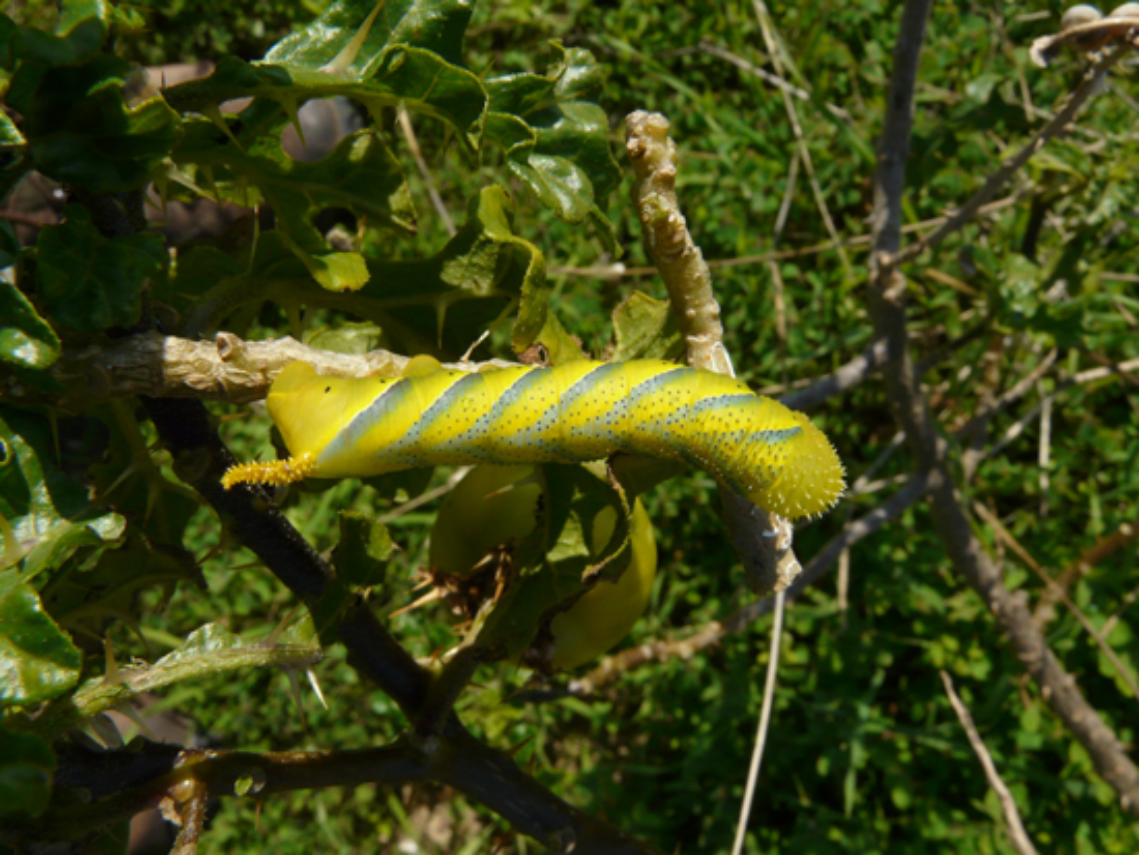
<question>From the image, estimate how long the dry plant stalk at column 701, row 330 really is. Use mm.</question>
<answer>About 88 mm.</answer>
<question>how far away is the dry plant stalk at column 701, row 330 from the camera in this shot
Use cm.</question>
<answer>About 24.6 cm.</answer>
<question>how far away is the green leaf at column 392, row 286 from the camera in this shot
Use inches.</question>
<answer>About 10.5 in.</answer>
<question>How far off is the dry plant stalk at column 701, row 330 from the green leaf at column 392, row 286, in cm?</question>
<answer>About 6.2 cm.</answer>
